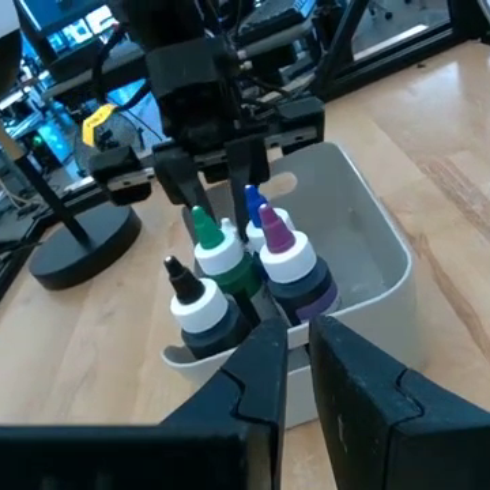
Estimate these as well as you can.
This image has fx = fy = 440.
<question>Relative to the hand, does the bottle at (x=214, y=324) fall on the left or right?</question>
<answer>left</answer>
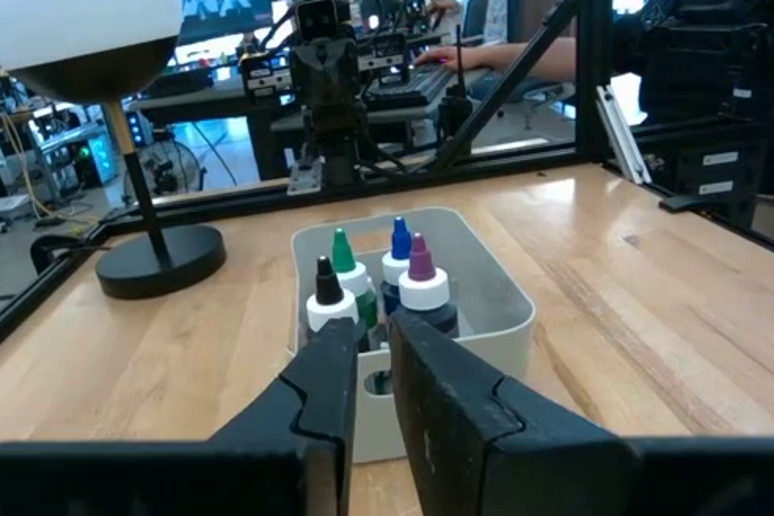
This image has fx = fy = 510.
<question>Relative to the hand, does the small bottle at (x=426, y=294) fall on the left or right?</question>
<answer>right</answer>
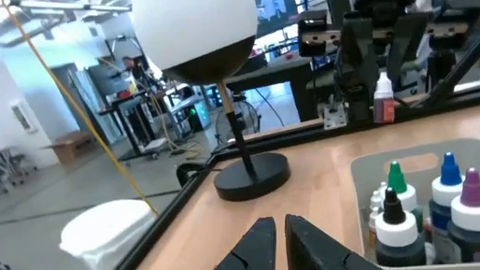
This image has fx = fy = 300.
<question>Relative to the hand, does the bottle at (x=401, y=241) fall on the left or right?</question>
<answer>right</answer>
